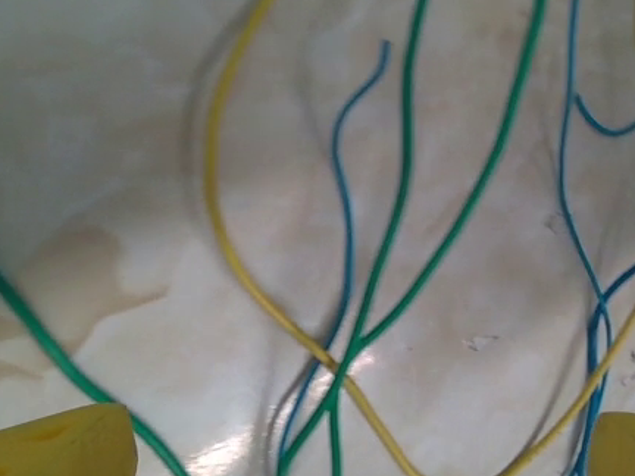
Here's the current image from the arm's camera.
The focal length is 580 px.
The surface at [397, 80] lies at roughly 0.171m from the camera.
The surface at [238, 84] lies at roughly 0.153m from the camera.
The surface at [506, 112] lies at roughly 0.188m from the camera.
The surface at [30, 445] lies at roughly 0.080m from the camera.
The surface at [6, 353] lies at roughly 0.139m from the camera.
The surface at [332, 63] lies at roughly 0.163m from the camera.
